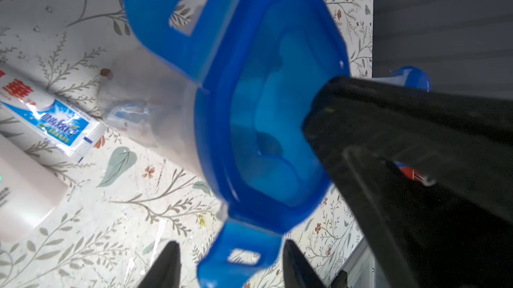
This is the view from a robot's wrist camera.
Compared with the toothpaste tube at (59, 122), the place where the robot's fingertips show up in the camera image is lower.
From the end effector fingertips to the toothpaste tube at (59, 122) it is 13cm.
